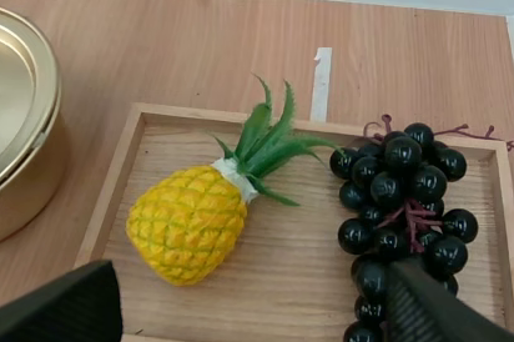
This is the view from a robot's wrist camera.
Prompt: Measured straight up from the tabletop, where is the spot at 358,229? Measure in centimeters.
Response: Around 4.0 centimetres.

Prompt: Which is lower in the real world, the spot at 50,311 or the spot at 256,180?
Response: The spot at 256,180.

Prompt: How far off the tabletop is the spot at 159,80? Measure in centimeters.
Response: Around 0.0 centimetres.

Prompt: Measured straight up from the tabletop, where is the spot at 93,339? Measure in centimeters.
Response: Around 19.1 centimetres.

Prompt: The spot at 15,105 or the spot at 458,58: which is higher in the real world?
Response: The spot at 15,105.

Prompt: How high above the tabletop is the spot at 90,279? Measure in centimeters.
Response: Around 19.8 centimetres.

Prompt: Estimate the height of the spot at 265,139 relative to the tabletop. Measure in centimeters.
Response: Around 5.9 centimetres.

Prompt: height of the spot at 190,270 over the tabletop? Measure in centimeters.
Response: Around 4.8 centimetres.

